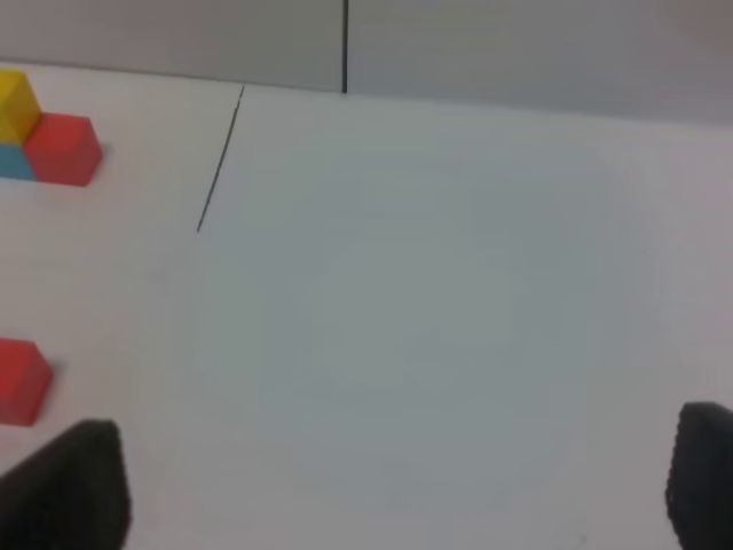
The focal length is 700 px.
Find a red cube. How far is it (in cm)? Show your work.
Pixel: (16, 380)
Edge pixels: (26, 340), (26, 425)
Size in pixels = 425 − 340 = 85 px
Actual size ≈ 5.4 cm
Depth = focal length × actual size / size in pixels = 700 × 5.4 / 85 = 44.5 cm
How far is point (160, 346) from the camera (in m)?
0.491
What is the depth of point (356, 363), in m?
0.487
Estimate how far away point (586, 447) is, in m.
0.453
